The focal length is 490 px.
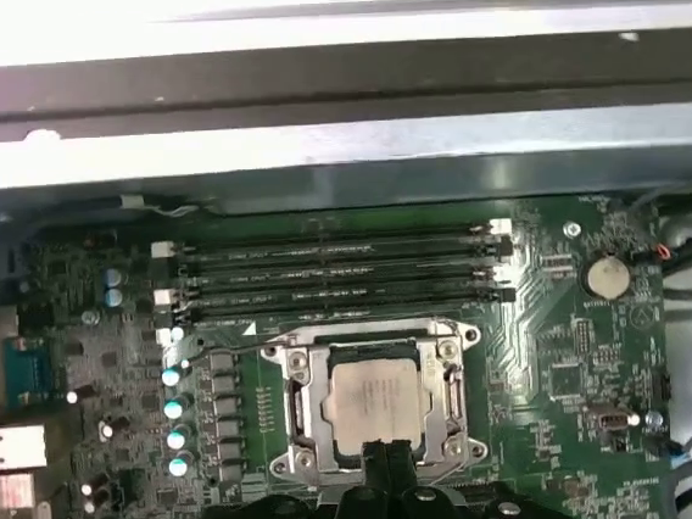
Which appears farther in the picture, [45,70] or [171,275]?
[171,275]

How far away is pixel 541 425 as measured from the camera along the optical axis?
0.227 metres

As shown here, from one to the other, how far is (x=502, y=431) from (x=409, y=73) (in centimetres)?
19.9

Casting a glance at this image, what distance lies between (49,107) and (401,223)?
0.166 m

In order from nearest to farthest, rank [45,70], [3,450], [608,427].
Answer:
1. [45,70]
2. [3,450]
3. [608,427]

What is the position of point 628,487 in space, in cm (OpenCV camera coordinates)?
(13.8, 11.1, 22.8)

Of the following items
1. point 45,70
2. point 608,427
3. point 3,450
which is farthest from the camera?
point 608,427

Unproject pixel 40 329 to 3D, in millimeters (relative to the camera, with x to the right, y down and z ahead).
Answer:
(-140, 32, 223)

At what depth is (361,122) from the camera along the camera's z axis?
0.077m

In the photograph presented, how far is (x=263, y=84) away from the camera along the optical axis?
75 millimetres

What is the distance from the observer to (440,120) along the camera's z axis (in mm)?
77

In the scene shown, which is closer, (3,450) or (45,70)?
(45,70)

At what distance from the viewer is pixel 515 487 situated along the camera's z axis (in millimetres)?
226

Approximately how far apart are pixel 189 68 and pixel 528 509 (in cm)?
11.0

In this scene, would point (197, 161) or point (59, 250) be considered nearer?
point (197, 161)

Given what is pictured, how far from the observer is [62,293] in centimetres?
22.4

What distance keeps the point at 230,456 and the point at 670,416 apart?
0.724 ft

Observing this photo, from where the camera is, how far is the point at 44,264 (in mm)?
223

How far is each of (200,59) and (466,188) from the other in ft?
0.477

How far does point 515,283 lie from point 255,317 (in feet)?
0.406

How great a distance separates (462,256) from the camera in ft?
0.732

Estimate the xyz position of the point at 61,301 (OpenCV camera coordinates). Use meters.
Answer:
(-0.131, 0.019, 0.224)

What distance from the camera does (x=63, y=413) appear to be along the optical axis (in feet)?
0.700
